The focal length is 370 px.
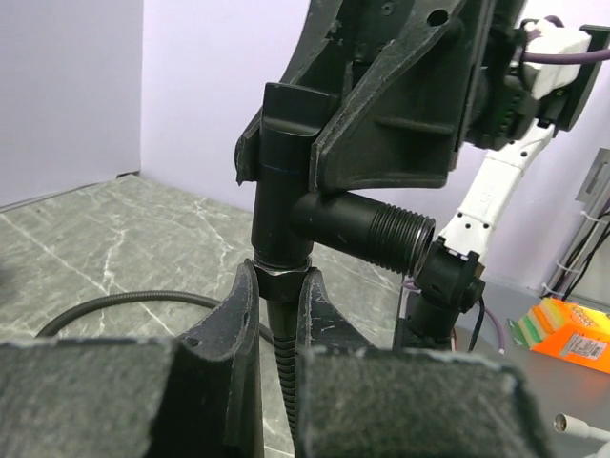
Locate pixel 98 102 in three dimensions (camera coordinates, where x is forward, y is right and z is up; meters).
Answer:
(0.802, -0.445, 0.279)

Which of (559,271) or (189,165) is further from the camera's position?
(189,165)

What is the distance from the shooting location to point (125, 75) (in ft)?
2.77

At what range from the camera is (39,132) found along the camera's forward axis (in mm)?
707

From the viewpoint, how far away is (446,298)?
0.48 metres

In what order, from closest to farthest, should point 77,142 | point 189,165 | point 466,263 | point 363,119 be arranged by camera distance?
point 363,119
point 466,263
point 77,142
point 189,165

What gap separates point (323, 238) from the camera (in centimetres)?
12.0

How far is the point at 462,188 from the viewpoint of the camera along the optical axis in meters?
0.77

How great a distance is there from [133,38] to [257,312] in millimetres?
933

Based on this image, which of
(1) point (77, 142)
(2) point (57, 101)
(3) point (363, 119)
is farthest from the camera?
(1) point (77, 142)

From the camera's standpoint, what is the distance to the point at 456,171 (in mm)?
758

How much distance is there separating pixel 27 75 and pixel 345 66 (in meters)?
0.73

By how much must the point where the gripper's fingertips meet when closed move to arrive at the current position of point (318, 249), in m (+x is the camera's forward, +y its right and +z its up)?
(0.618, 0.037, -0.019)

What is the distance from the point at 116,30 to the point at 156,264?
0.53m

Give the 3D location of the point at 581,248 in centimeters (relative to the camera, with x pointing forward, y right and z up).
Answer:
(69.7, 52.6, -3.2)

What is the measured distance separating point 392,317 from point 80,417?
0.61 m

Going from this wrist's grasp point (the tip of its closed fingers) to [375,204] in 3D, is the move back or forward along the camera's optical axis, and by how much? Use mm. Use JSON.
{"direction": "back", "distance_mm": 35}

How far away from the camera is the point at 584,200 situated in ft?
2.30

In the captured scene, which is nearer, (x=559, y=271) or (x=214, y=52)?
(x=559, y=271)

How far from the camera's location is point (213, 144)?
0.89m

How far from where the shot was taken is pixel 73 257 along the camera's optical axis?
0.58 meters

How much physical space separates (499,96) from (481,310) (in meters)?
0.37

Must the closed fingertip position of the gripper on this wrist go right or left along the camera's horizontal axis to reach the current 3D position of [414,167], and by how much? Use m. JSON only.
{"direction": "right", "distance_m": 0.053}

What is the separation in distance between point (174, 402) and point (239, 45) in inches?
34.34

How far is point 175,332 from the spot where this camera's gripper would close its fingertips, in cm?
38.4

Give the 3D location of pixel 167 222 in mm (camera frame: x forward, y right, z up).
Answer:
(745, -273, 17)

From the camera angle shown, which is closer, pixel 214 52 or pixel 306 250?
pixel 306 250
